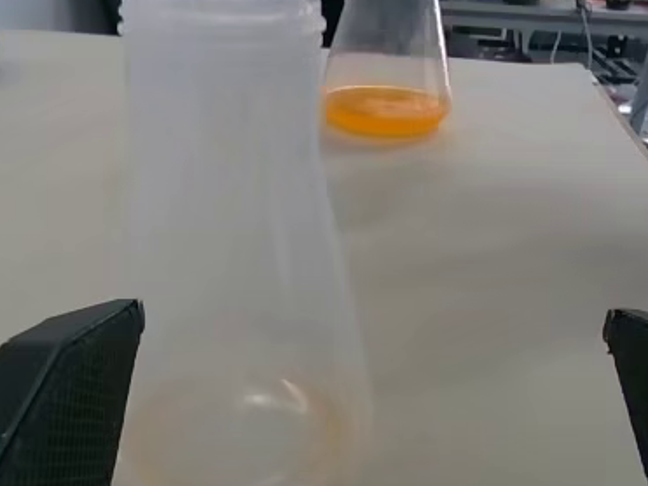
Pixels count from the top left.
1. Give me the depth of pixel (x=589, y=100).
621 millimeters
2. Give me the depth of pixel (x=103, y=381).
85 millimeters
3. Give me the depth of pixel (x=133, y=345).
99 millimeters
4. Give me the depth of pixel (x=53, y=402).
69 millimeters
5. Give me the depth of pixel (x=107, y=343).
87 millimeters
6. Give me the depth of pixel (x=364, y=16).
479 millimeters
